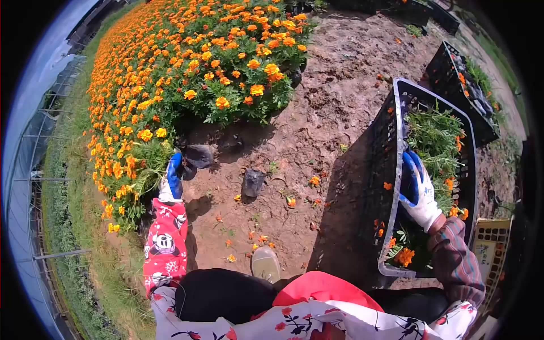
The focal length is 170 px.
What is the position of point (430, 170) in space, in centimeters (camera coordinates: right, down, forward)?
(41.0, -2.3, 29.5)

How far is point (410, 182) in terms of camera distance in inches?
11.17

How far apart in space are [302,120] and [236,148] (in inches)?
10.40

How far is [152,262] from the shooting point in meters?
0.282

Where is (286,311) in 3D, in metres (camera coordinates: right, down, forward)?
(0.026, 0.201, 0.209)

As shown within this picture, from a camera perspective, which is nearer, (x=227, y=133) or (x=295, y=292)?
(x=295, y=292)

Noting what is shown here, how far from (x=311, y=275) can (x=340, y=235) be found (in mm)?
215

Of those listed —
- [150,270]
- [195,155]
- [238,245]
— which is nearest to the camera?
[150,270]

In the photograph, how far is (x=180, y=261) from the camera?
34.8cm

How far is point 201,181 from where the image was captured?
0.647 m

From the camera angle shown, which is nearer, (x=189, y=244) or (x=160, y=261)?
(x=160, y=261)

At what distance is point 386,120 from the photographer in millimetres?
375

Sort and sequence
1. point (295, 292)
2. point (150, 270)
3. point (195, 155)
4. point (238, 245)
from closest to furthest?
point (150, 270), point (295, 292), point (195, 155), point (238, 245)

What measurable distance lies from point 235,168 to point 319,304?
0.517 metres

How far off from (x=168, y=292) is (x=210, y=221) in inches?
15.15

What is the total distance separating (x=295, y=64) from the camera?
500 mm

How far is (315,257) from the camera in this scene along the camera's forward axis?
52.6 centimetres

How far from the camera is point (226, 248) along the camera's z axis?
0.587 meters

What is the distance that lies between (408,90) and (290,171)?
488 millimetres

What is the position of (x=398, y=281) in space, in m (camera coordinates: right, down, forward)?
(0.489, 0.385, 0.433)

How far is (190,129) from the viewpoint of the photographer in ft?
2.137

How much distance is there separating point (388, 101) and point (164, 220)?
0.654m
